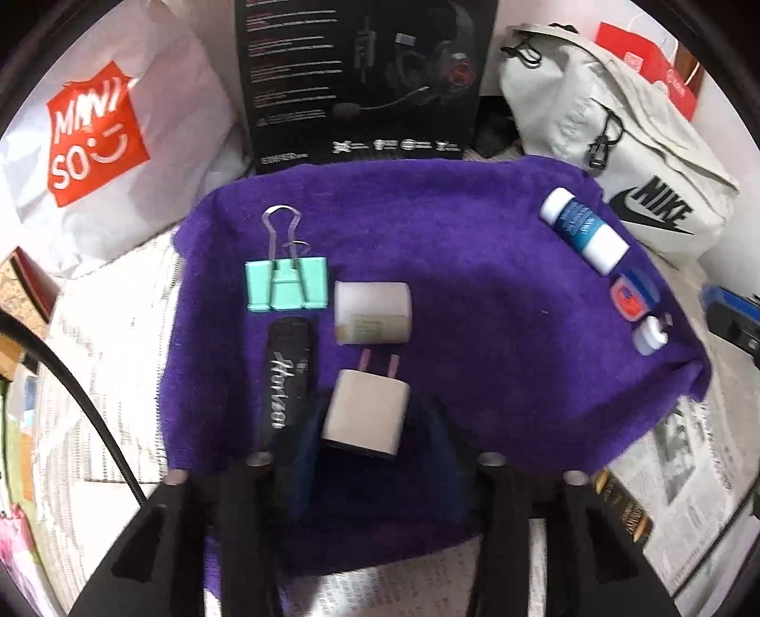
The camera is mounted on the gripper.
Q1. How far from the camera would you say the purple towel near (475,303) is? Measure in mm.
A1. Approx. 159 millimeters

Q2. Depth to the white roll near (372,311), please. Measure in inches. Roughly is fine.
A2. Approx. 5 inches

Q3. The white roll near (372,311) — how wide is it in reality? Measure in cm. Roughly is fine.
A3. Approx. 3 centimeters

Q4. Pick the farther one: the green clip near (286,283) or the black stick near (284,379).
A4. The green clip

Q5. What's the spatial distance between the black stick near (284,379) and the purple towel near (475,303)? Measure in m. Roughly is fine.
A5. Approx. 0.11 meters

